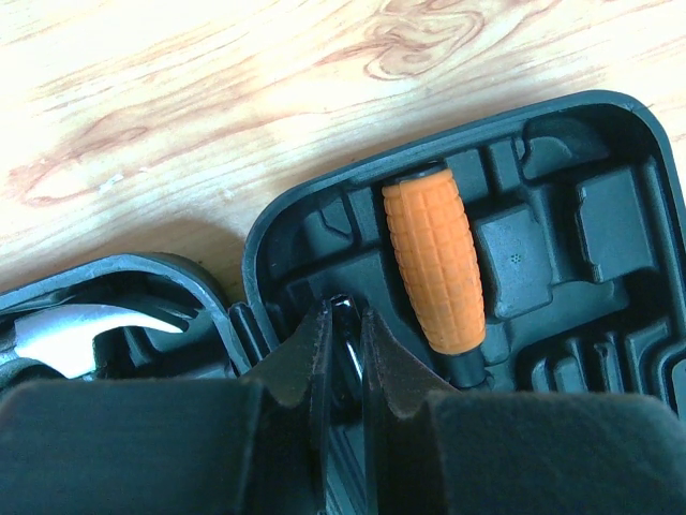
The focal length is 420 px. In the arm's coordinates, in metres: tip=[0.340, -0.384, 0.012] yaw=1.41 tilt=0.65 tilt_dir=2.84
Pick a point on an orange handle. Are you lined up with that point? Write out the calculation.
Orange handle: pixel (434, 263)
Spot straight below the gripper: (347, 313)
Gap right in the picture ≈ 0.025 m
Gap up in the picture ≈ 0.023 m
Picture right, in the arm's axes = (cos(yaw), sin(yaw)) = (cos(1.41), sin(1.41)) = (0.160, 0.987)
Picture up, in the arm's axes = (-sin(yaw), cos(yaw)) = (-0.987, 0.160)
Move = gap right × picture right + gap up × picture up = 0.025 × (0.160, 0.987) + 0.023 × (-0.987, 0.160) = (-0.019, 0.028) m
Target = tip + move = (0.340, -0.384) + (-0.019, 0.028) = (0.321, -0.356) m
Length of the move = √((-0.019)² + 0.028²) = 0.034 m
Lined up (within 0.02 m)? 0.034 ≥ 0.02, so no
